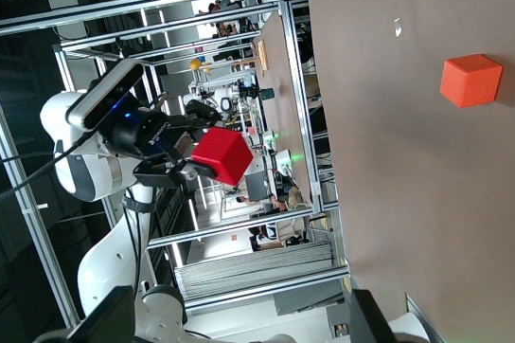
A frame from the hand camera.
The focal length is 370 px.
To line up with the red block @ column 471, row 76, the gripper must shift right.
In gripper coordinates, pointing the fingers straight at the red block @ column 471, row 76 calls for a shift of 10.3 inches right and 5.2 inches up.
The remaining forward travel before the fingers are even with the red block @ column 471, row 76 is 11.7 inches.
